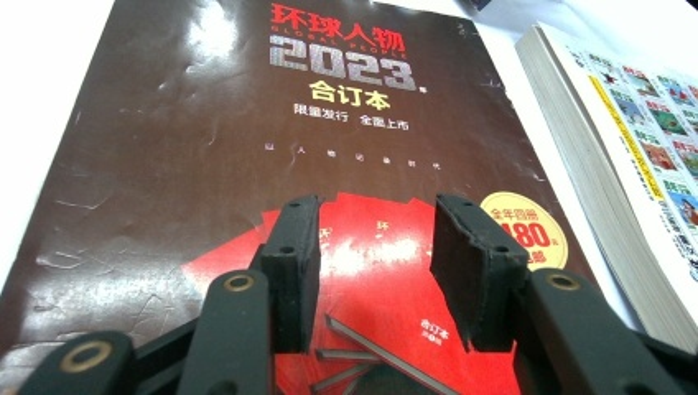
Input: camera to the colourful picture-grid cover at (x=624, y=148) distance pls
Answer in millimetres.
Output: 194 millimetres
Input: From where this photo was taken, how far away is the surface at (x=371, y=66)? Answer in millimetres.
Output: 193 millimetres
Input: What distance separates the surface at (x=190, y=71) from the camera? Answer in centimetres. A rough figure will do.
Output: 15 centimetres
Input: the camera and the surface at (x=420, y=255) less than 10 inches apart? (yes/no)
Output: yes
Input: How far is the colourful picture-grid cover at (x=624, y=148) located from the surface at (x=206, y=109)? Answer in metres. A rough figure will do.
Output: 0.22 metres
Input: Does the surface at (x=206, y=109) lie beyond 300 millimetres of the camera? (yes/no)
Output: no
